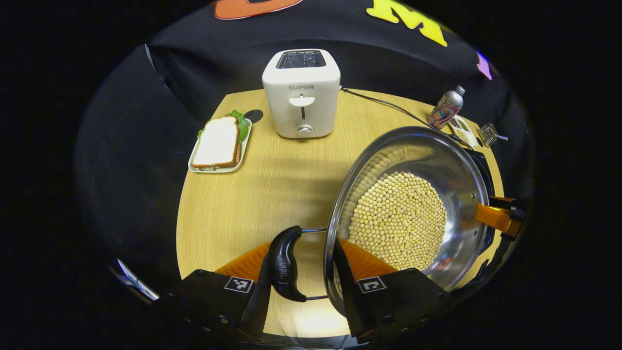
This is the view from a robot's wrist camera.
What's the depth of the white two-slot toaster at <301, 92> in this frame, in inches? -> It's about 7.2 in away.
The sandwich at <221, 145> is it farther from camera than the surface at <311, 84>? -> Yes.
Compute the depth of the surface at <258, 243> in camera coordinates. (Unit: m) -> Its depth is about 0.215 m.
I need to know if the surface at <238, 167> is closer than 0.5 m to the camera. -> Yes.
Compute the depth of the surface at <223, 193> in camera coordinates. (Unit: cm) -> About 24.4 cm from the camera.
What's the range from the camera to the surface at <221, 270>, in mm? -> It's roughly 76 mm from the lens.
